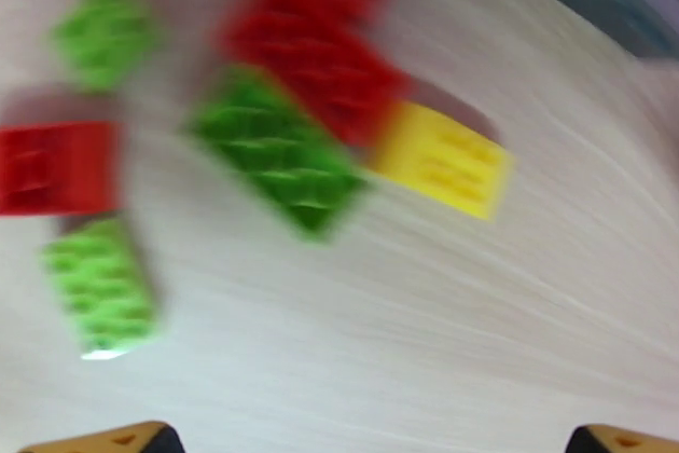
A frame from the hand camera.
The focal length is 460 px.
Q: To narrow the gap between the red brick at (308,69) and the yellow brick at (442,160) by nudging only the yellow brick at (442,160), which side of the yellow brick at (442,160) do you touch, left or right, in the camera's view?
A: right
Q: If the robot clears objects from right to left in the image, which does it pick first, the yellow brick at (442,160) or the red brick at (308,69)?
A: the yellow brick
